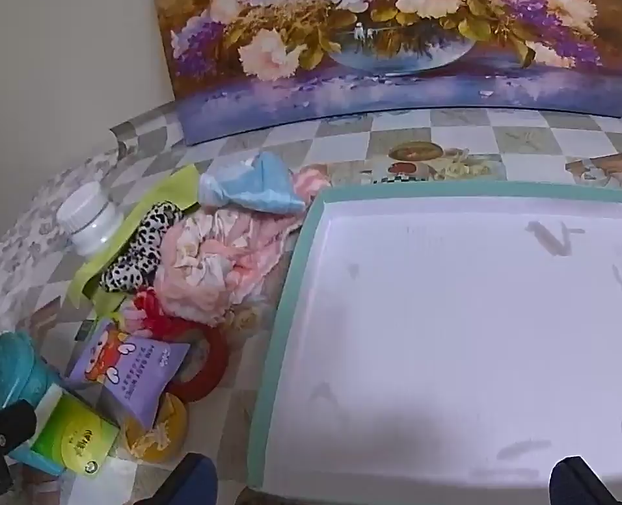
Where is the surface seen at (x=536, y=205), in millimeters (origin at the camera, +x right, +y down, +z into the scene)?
(174, -45, 280)

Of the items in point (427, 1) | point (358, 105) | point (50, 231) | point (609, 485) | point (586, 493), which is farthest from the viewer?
point (50, 231)

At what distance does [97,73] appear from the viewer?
0.613 metres

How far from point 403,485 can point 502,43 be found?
1.510ft

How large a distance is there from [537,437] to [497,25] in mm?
434

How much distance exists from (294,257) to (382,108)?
11.06 inches

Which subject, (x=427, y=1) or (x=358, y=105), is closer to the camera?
(x=427, y=1)

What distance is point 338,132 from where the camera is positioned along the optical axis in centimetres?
45.7

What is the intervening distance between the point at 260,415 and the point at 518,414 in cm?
14.4

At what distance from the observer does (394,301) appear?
0.261 meters

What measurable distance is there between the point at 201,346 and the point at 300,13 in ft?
1.305

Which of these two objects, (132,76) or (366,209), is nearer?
(366,209)

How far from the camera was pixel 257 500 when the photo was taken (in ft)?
0.636

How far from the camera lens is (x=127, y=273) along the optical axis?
29.0 centimetres

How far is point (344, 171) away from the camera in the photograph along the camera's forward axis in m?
0.391

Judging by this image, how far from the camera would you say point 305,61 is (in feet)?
1.517

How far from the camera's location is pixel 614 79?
1.157 feet

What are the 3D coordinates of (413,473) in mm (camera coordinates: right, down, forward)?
(51, 114, 179)

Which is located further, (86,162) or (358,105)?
(86,162)

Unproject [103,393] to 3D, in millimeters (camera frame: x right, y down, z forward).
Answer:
(-177, 105, 286)

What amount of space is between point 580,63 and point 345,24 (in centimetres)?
28.0

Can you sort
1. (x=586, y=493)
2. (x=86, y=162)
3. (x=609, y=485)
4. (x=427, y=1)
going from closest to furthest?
(x=586, y=493) < (x=609, y=485) < (x=427, y=1) < (x=86, y=162)

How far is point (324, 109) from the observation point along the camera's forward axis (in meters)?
0.487
